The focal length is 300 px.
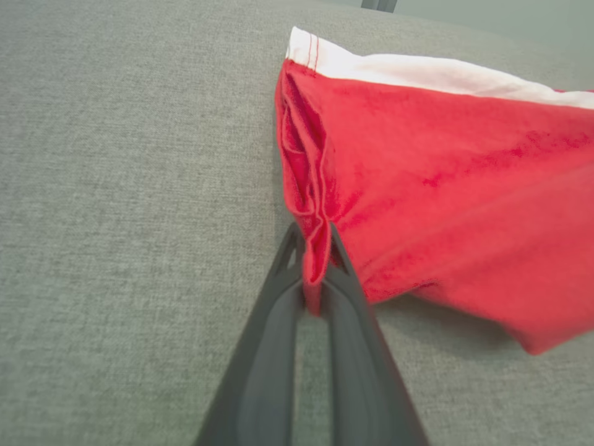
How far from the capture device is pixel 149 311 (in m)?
0.101

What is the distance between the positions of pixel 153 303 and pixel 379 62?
0.172 metres

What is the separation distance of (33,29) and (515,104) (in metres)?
0.299

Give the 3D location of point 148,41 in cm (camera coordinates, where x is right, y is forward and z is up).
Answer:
(-9.4, 18.4, 11.4)

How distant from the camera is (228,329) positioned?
0.102 m

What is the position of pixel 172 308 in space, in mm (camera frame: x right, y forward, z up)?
(-42, 103, -29)

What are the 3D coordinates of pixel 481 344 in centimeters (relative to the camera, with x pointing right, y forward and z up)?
(6.7, 10.9, -4.4)

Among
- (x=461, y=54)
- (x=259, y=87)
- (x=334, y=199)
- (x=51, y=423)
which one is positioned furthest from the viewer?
(x=461, y=54)

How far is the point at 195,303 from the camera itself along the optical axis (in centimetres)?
10.5

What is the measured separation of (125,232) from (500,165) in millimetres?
177

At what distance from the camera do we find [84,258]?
10.7 centimetres

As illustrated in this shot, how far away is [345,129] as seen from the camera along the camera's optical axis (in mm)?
150

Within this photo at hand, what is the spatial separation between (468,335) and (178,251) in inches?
4.38

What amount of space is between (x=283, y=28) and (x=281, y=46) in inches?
1.12

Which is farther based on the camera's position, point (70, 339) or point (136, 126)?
point (136, 126)

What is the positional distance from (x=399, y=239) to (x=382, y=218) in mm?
11

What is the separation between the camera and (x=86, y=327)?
0.097m

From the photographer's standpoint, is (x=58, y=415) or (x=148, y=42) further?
(x=148, y=42)

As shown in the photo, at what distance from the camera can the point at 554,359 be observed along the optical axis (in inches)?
4.30

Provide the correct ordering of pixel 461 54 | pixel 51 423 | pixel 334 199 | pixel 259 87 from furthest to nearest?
pixel 461 54
pixel 259 87
pixel 334 199
pixel 51 423

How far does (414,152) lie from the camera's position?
14.8cm

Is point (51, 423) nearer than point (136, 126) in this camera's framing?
Yes

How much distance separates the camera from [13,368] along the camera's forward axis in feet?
0.291
